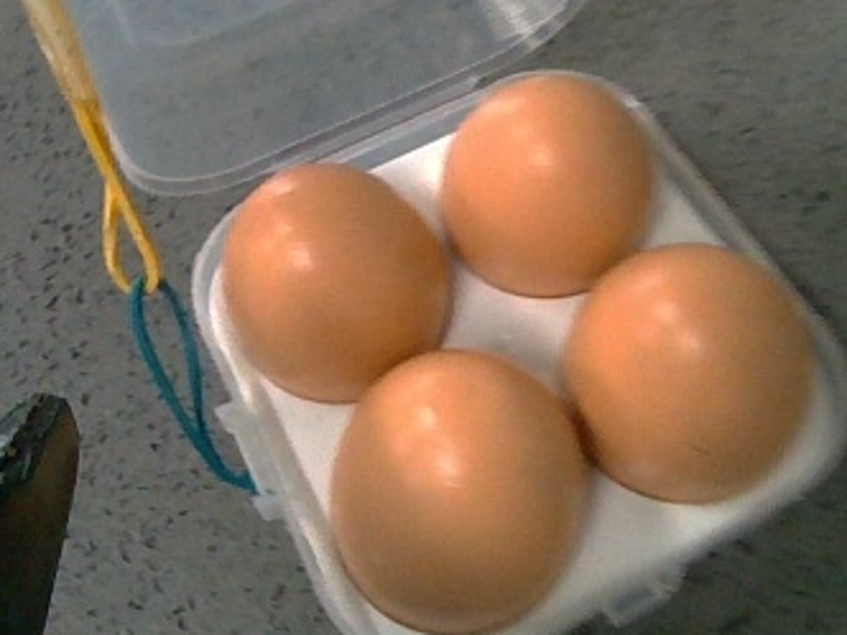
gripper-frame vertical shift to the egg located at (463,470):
down by 4 centimeters
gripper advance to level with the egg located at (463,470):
3 centimeters
